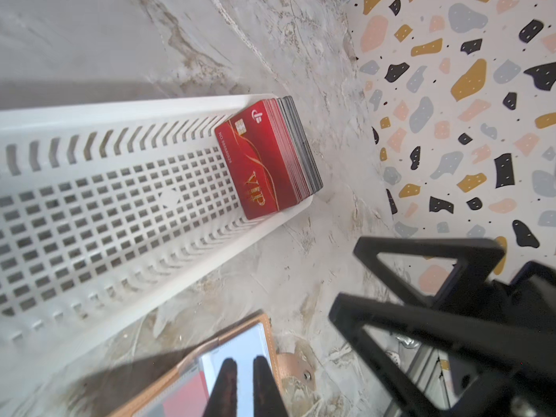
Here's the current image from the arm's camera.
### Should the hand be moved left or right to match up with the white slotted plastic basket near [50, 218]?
That's left.

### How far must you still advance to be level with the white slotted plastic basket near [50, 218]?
About 7.2 centimetres.

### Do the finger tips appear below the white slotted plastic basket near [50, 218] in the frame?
Yes.

